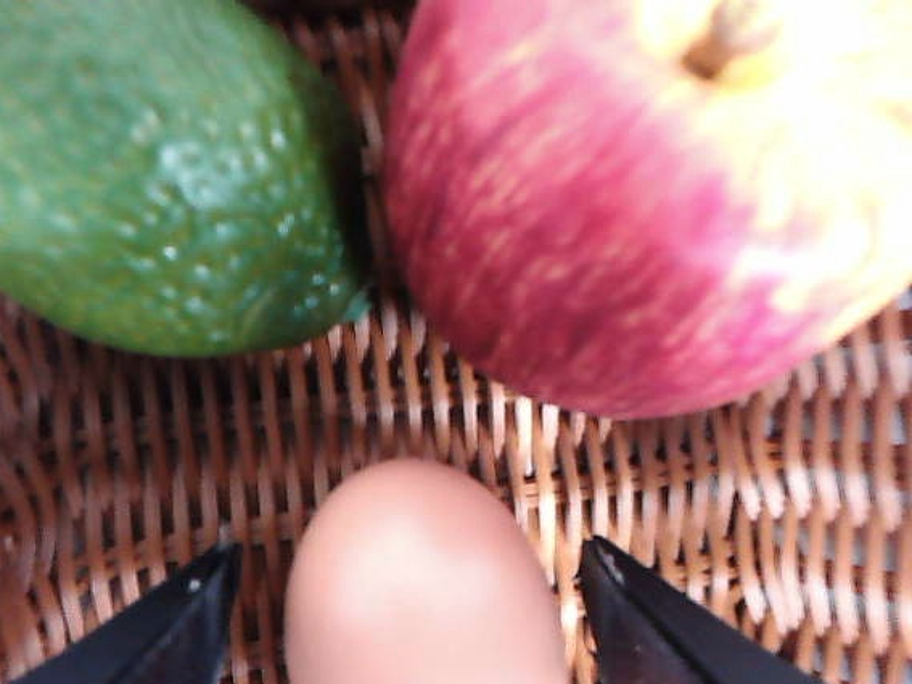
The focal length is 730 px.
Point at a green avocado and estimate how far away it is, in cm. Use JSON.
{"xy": [137, 164], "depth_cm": 8.3}
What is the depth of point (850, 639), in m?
0.127
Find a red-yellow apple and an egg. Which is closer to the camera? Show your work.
Red-yellow apple: at (649, 197), depth ≈ 6.7 cm
Egg: at (427, 644), depth ≈ 10.2 cm
Depths: 6.7 < 10.2
Closer: red-yellow apple
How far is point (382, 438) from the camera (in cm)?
13.6
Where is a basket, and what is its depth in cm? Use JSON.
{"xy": [63, 467], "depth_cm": 13.1}
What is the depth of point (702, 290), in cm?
7.1
